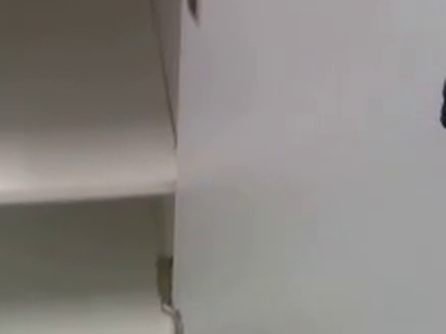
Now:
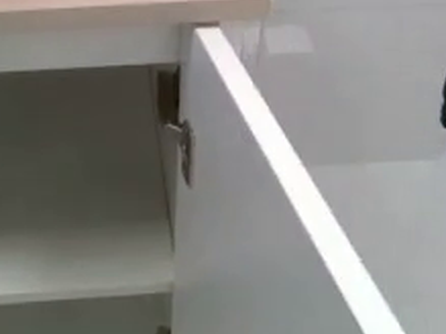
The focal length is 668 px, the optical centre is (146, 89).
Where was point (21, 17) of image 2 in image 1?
out of view
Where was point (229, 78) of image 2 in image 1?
out of view
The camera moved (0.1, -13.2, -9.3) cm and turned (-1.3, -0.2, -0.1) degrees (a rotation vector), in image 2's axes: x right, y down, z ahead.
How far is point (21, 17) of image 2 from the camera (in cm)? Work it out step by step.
Match in image 1: out of view, so can't triangulate
Estimated depth ≈ 42.7 cm
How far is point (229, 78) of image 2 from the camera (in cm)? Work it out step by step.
Match in image 1: out of view, so can't triangulate
Estimated depth ≈ 40.5 cm
